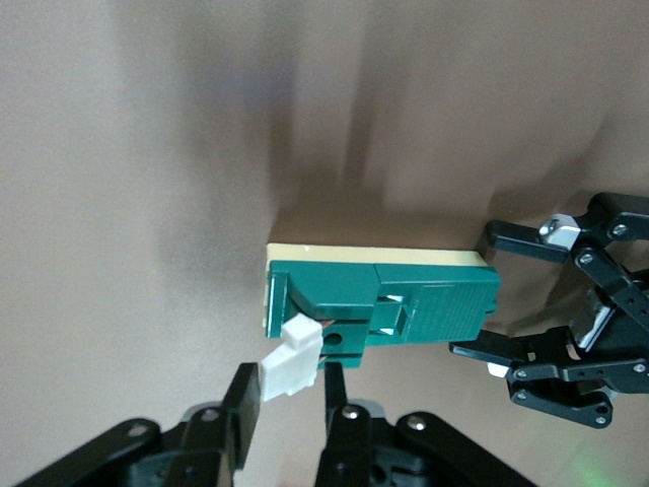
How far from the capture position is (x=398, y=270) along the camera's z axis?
0.644 feet

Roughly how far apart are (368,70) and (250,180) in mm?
71

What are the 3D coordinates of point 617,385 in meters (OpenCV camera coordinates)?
(0.129, 0.062, 0.173)

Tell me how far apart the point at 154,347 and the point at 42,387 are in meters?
0.073

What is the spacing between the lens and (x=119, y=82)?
0.154m

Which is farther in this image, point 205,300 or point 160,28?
point 205,300

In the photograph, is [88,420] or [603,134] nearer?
[603,134]

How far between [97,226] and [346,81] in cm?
13.2

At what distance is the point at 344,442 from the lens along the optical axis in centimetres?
9.9

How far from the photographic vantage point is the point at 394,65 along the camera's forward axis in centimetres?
16.6

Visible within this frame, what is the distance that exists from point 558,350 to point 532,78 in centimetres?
12.5

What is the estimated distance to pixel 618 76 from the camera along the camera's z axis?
182mm

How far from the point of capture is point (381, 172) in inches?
7.49

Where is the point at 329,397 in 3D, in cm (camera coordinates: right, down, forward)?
(0.1, 5.0, 12.8)

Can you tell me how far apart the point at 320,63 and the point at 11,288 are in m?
0.186

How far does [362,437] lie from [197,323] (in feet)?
0.482

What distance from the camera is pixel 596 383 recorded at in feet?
0.600

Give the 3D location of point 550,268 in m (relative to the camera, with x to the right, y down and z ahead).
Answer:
(0.136, 0.014, 0.238)

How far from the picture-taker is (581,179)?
209mm

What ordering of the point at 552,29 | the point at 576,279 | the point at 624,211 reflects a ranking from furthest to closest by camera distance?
1. the point at 576,279
2. the point at 552,29
3. the point at 624,211

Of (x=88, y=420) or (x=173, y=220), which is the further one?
(x=88, y=420)

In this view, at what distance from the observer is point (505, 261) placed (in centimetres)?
22.9

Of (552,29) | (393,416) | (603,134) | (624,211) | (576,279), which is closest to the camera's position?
(624,211)
